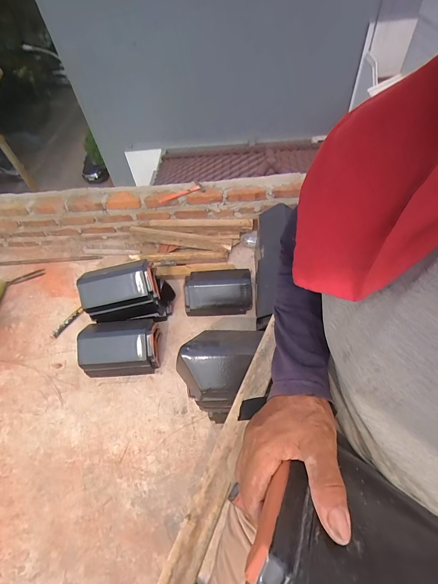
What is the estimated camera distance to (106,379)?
1422 millimetres

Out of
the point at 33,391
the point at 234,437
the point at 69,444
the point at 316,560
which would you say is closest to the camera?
the point at 316,560

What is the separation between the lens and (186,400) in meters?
1.33

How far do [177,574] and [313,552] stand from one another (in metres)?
0.55

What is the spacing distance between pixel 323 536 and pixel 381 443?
9.0 centimetres

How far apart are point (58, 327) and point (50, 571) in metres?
1.00

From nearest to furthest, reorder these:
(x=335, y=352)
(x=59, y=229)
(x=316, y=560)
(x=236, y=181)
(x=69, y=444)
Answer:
(x=316, y=560) → (x=335, y=352) → (x=69, y=444) → (x=236, y=181) → (x=59, y=229)

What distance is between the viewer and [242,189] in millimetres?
1687

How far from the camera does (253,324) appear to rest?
154.9 centimetres

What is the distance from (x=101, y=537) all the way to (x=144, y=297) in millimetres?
920

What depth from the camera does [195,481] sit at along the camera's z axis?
1.15 metres

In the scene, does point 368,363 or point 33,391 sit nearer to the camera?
point 368,363

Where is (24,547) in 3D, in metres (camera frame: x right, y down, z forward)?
(-0.698, 0.919, 1.066)

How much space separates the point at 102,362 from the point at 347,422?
47.62 inches

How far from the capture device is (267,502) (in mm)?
239

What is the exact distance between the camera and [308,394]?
0.28m

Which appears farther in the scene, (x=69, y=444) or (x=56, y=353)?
(x=56, y=353)

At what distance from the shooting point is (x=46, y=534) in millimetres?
1086

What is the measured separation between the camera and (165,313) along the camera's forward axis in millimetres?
1581

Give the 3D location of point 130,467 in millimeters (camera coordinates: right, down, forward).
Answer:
(-355, 705, 1194)

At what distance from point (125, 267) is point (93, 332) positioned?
0.34 meters

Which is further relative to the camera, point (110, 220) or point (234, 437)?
point (110, 220)

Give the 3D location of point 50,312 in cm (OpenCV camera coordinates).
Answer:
(-95.4, 11.6, 168.5)
